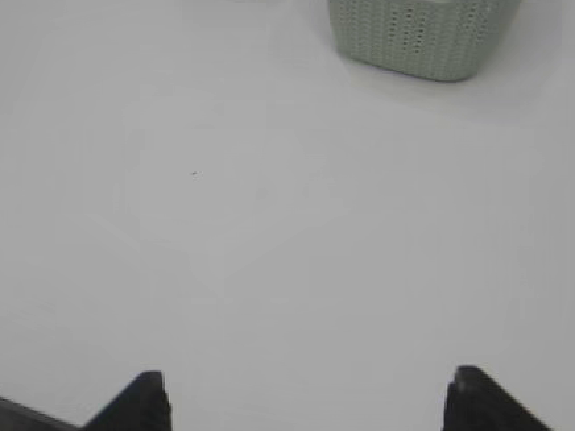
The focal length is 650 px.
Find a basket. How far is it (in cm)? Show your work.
Pixel: (427, 16)
Edges: (330, 21), (511, 21)
Apparent span = 511 - 330 = 181 px
Physical span ~ 13.6 cm
Distance = focal length * physical span / apparent span = 650 * 13.6 / 181 = 48.8 cm
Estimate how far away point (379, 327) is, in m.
0.382
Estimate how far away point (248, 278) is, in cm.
40.1
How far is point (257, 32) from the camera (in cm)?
55.5
